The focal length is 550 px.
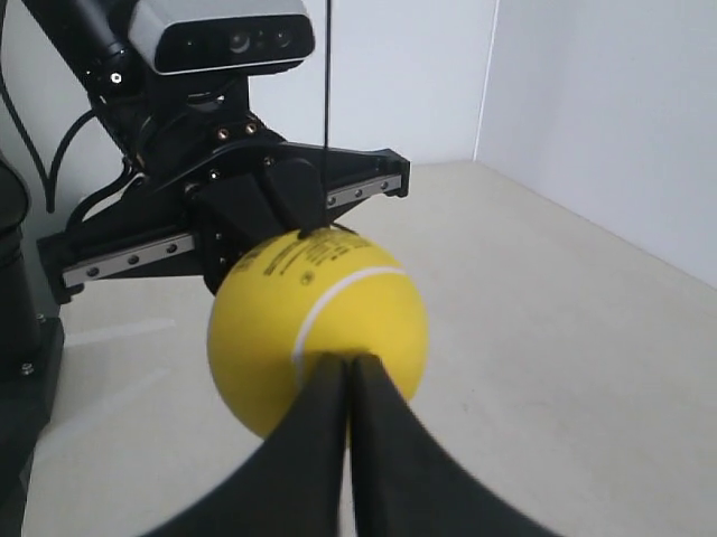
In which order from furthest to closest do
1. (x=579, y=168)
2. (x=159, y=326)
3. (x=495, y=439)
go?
(x=579, y=168)
(x=159, y=326)
(x=495, y=439)

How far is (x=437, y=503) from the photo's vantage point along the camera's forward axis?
6.5 centimetres

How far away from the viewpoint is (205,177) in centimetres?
21.9

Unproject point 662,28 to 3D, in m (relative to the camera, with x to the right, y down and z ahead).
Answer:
(0.386, -0.275, 0.704)

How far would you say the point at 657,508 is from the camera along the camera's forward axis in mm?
379

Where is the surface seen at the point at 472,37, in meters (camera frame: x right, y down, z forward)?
(0.212, -0.383, 1.021)

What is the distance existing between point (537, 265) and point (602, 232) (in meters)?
0.18

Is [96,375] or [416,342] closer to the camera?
[416,342]

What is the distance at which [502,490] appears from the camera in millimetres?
387

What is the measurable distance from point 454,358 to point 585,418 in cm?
12.2

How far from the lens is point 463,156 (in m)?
1.13

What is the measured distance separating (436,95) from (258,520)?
1.05 meters

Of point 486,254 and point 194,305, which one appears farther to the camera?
point 486,254

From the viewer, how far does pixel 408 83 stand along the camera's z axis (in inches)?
39.88

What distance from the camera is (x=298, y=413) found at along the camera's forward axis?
0.294 feet

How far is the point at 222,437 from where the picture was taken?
0.42 m

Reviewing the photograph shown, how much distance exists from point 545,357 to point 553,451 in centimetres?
12.5

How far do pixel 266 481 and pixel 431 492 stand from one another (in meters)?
0.02

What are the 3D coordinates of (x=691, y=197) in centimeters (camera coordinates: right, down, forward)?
(41.8, -6.0, 69.6)

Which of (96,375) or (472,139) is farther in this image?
(472,139)

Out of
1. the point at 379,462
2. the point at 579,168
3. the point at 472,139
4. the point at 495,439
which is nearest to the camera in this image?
the point at 379,462

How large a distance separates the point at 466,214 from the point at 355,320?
776mm

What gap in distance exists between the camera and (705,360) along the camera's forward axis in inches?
21.34
